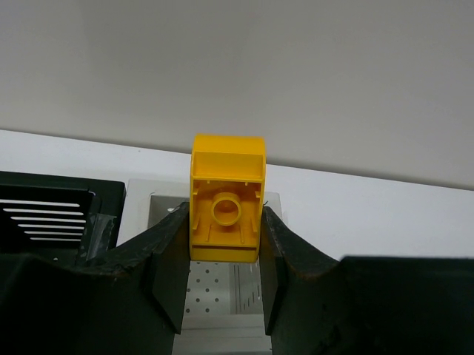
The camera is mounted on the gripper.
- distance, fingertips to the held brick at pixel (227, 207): 1.7 centimetres
